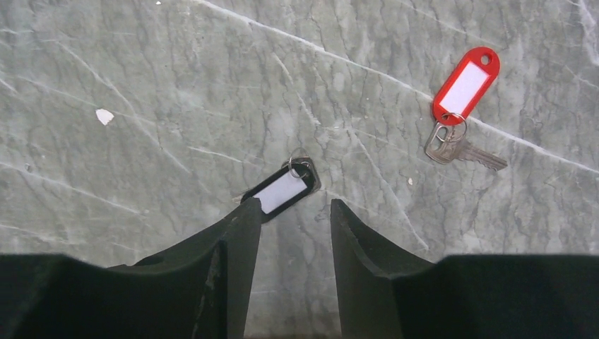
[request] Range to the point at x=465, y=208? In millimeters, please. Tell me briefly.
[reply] Depth: 192 millimetres.
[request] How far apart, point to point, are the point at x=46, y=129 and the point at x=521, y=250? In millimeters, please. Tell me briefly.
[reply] That's roughly 300 millimetres.
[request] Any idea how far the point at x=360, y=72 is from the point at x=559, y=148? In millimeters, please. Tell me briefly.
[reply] My estimate is 133 millimetres.
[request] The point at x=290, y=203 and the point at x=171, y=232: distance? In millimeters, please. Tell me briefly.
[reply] Roughly 75 millimetres in a straight line.
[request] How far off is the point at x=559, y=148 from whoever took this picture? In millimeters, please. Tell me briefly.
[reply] I'd estimate 188 millimetres.
